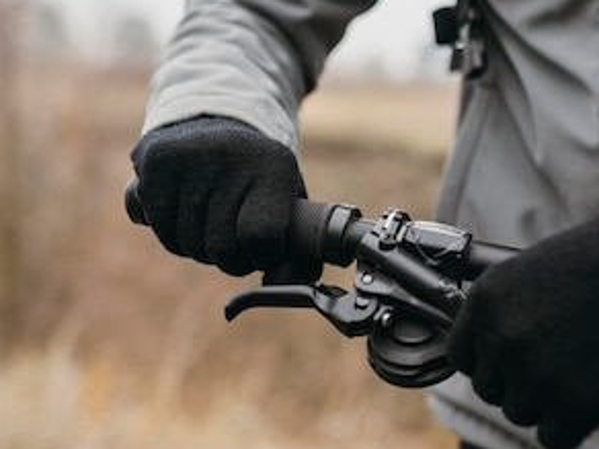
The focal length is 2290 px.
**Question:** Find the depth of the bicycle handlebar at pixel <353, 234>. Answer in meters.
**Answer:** About 1.26 meters

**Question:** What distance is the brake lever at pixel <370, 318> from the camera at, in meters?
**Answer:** About 1.23 meters

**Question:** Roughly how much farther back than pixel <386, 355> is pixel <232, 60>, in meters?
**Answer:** About 0.25 meters

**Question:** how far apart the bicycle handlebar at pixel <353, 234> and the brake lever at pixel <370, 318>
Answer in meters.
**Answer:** About 0.06 meters

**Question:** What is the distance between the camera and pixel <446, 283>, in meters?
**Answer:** About 1.20 meters

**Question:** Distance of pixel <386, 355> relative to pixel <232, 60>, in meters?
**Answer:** About 0.31 meters

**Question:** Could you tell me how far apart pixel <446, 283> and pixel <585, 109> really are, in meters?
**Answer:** About 0.27 meters

